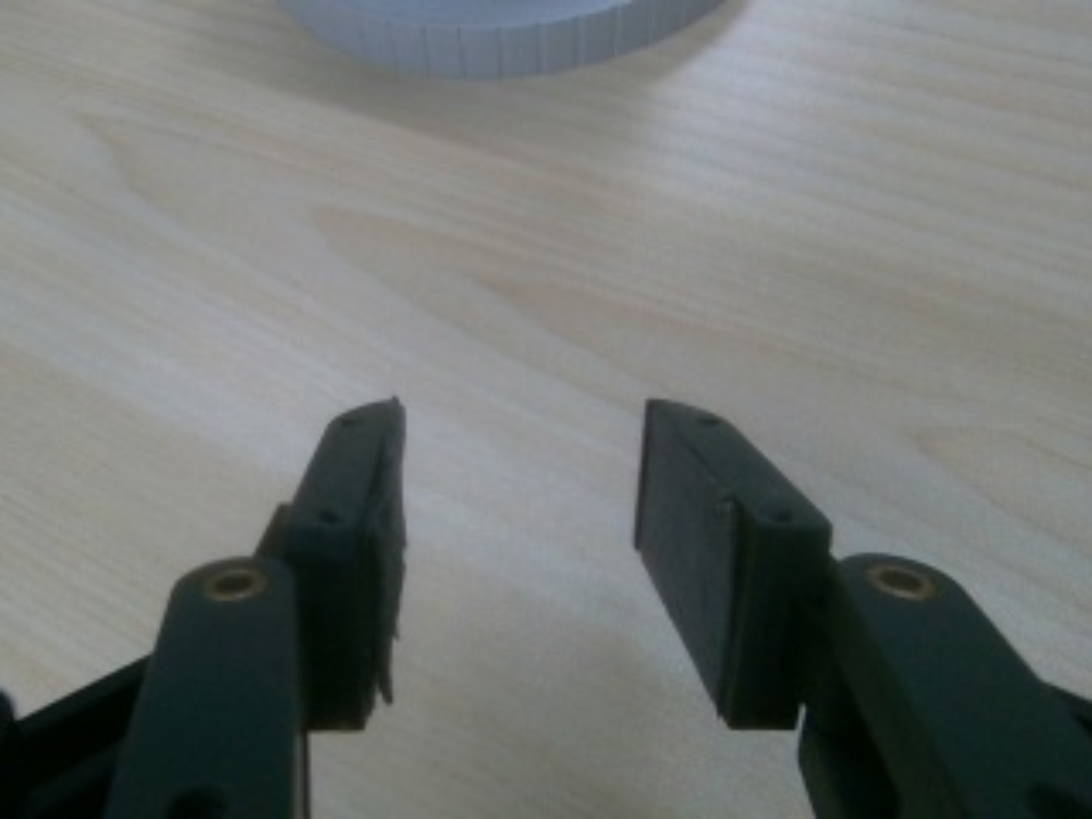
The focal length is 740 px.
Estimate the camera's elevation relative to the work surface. About 15 centimeters.
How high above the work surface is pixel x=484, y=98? About 0 centimeters.
